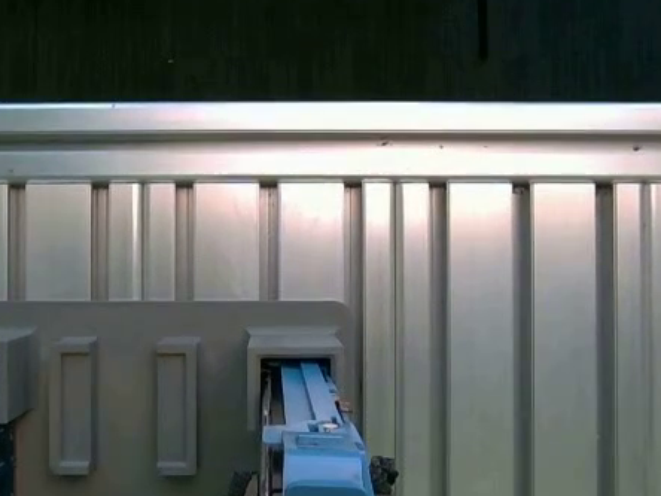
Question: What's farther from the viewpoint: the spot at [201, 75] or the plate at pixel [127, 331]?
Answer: the spot at [201, 75]

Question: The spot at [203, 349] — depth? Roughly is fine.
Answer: 260 mm

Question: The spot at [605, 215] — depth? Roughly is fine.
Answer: 291 mm

